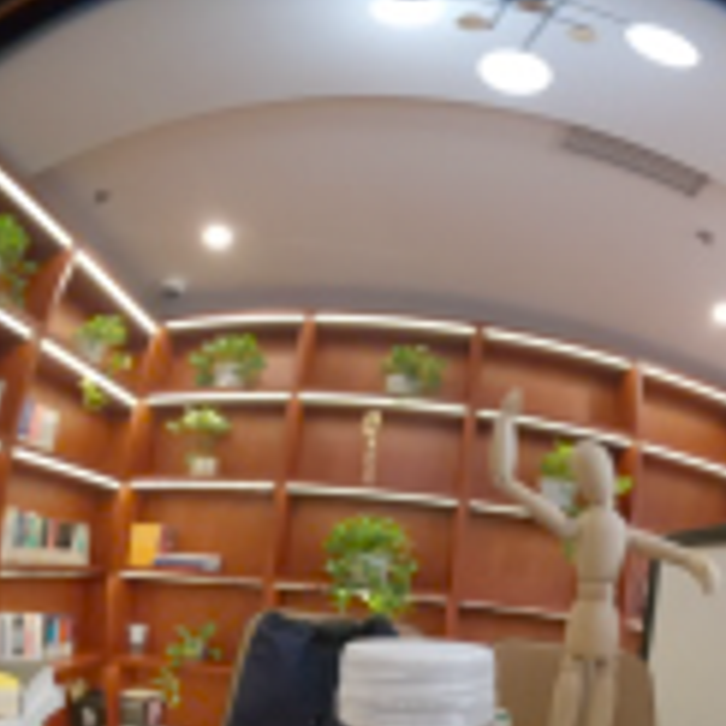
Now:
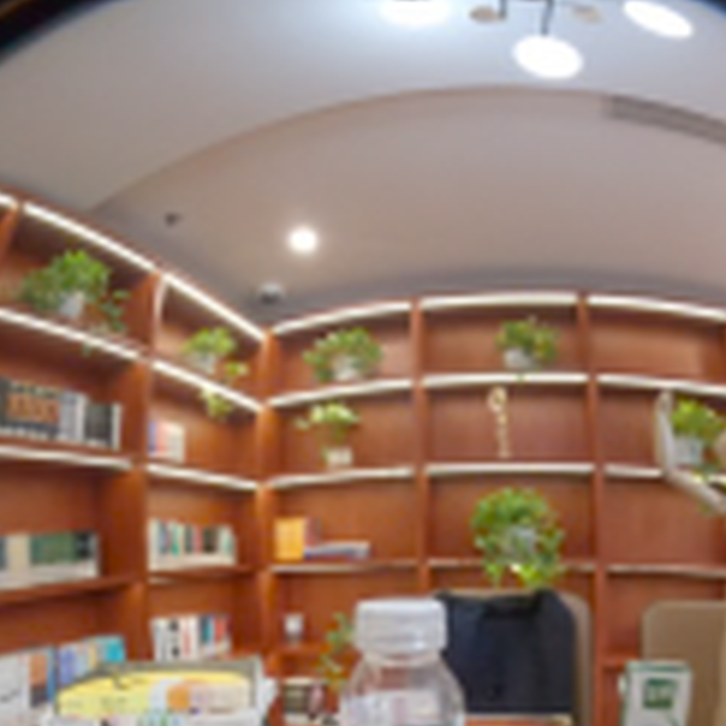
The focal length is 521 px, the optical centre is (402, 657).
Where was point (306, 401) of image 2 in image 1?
[182, 403]
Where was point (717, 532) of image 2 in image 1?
[579, 577]
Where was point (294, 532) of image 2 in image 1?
[148, 538]
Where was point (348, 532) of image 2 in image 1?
[201, 543]
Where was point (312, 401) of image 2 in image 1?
[187, 404]
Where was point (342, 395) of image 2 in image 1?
[217, 401]
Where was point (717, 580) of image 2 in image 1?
[564, 621]
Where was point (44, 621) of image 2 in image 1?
out of view
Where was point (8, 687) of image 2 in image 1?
out of view
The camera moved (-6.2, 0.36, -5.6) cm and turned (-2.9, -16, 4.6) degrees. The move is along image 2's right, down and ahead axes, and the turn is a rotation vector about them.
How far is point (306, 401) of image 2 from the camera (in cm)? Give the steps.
Match in image 1: (182, 403)
Lens distortion: too large to triangulate
Depth ≈ 238.4 cm
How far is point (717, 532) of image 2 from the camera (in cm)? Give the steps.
Match in image 1: (579, 577)
Lens distortion: too large to triangulate
Depth ≈ 210.5 cm
